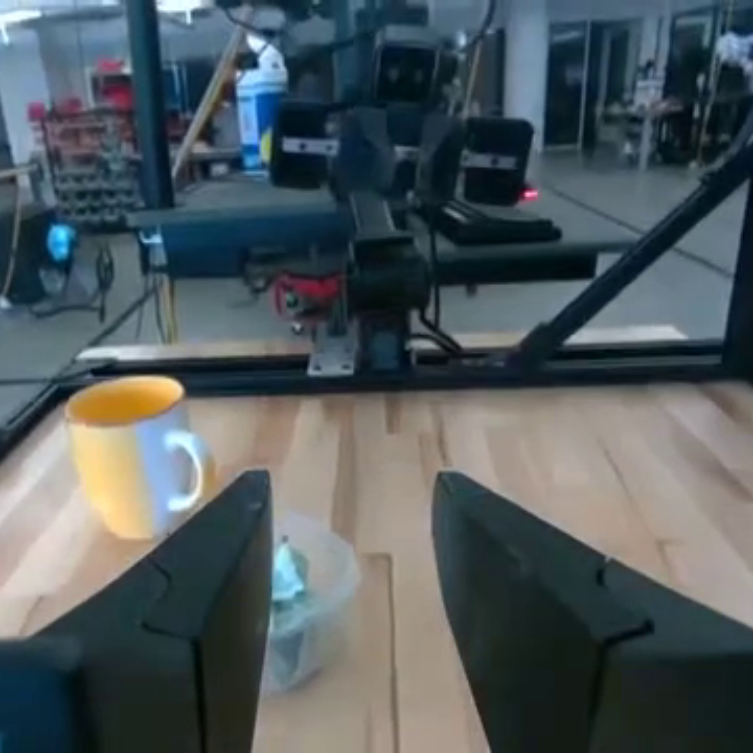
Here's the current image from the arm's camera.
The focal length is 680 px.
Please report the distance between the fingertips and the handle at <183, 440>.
366 mm
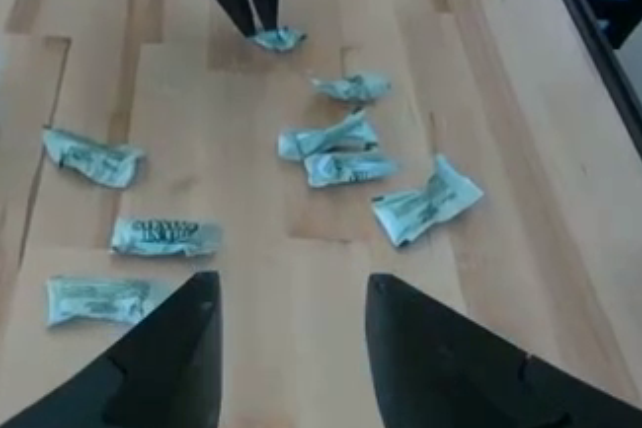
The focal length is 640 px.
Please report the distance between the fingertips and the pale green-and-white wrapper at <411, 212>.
248 mm
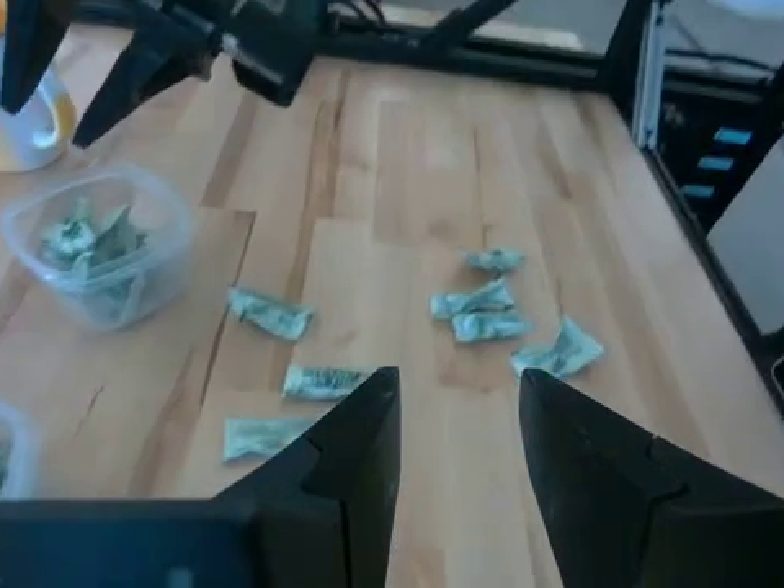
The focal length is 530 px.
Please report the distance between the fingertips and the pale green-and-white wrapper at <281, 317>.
234 mm
